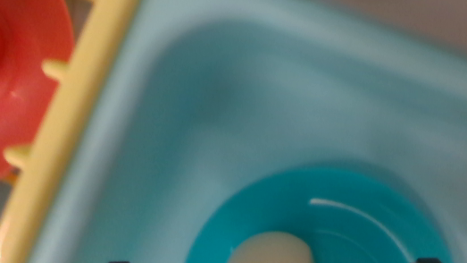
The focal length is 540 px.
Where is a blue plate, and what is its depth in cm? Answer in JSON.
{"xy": [363, 232], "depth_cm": 19.4}
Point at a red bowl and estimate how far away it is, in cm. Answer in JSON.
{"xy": [28, 21], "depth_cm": 19.5}
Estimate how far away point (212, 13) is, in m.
0.149
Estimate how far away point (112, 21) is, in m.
0.143
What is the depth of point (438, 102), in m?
0.164
